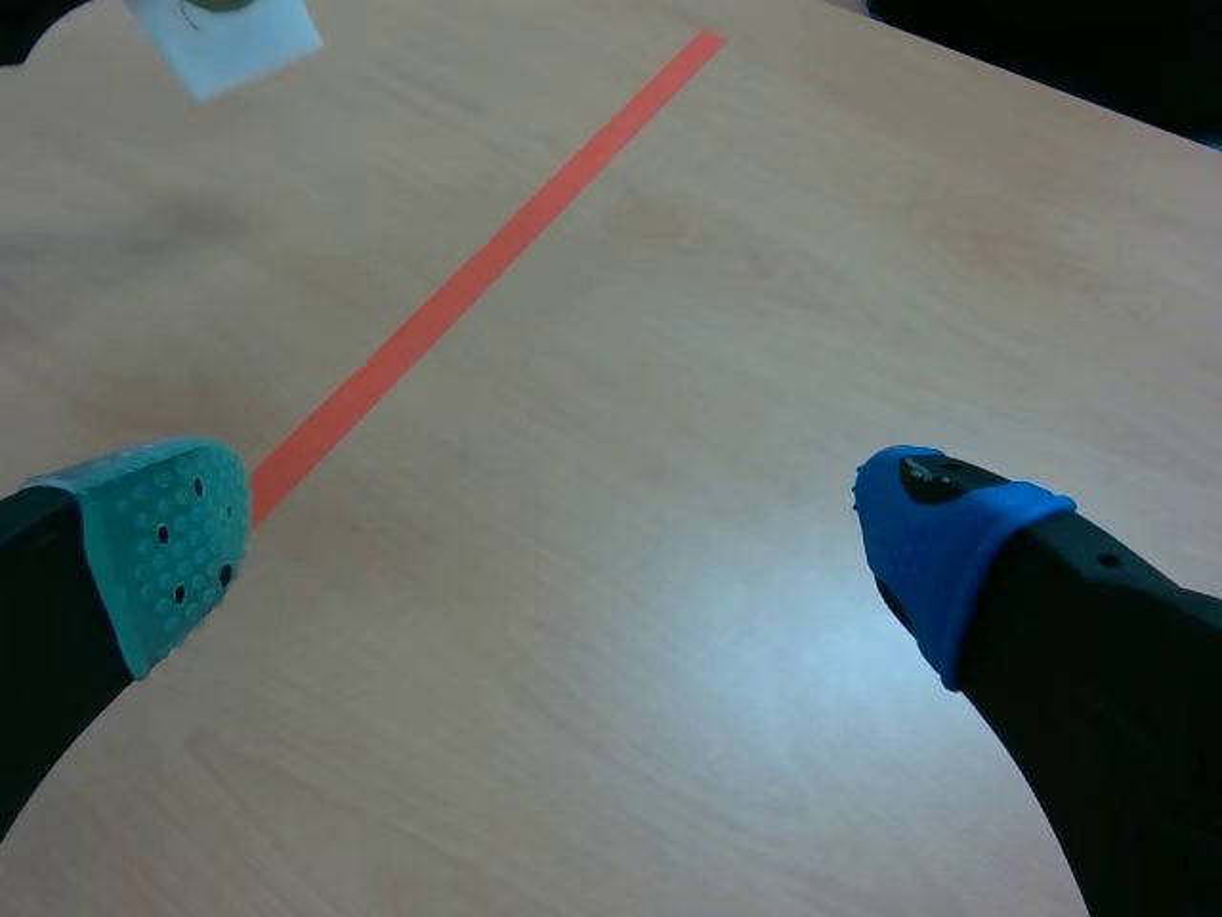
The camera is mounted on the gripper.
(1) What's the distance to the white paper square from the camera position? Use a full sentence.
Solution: The camera is separated from the white paper square by 32.0 cm.
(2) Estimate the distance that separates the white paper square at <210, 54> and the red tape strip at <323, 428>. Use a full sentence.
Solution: distance from the white paper square at <210, 54> to the red tape strip at <323, 428> is roughly 16.9 cm
